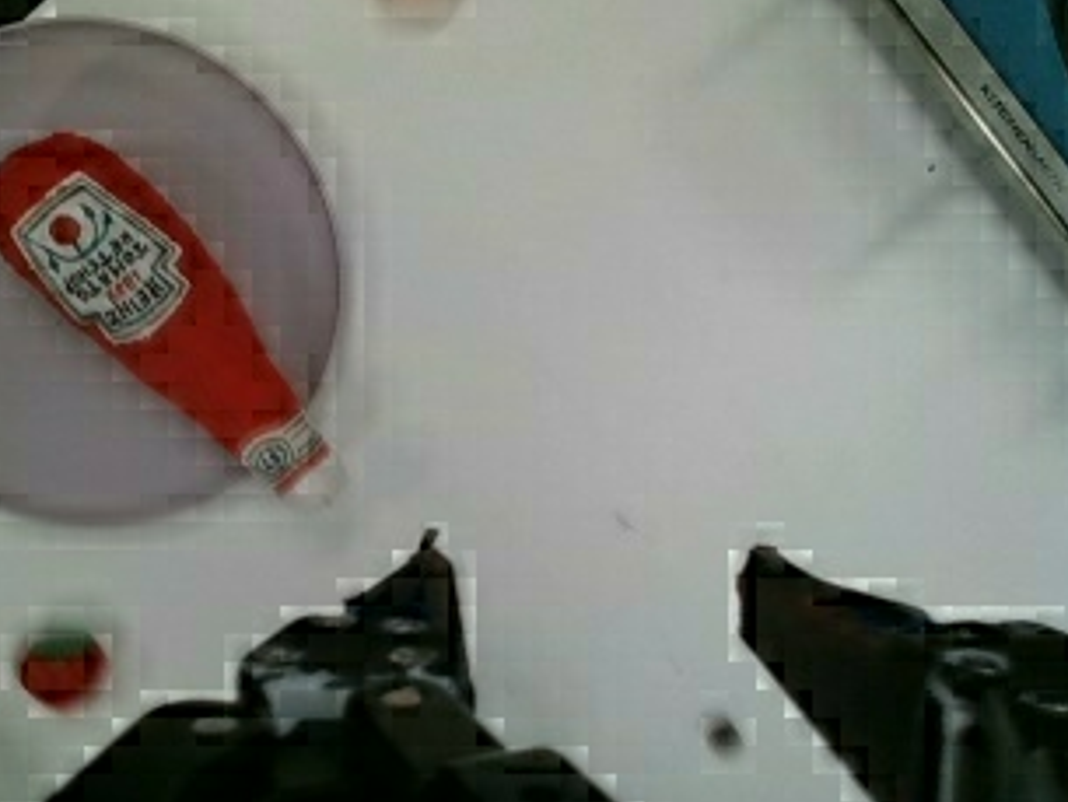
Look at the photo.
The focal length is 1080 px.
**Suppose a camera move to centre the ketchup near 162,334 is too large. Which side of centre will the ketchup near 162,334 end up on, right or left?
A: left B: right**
B

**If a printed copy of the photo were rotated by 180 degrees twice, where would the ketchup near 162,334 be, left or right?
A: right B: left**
B

